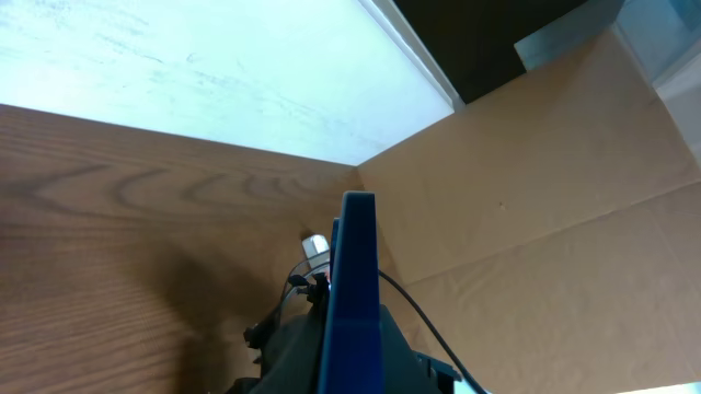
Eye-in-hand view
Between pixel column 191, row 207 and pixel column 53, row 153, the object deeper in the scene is pixel column 191, row 207.
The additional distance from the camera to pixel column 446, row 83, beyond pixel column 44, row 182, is 20in.
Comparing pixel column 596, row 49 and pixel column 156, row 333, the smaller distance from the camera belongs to pixel column 156, row 333.
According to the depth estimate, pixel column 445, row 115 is 40in from the camera.
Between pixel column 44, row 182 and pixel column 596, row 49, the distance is 43in.
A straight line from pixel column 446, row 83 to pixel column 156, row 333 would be 31in long.
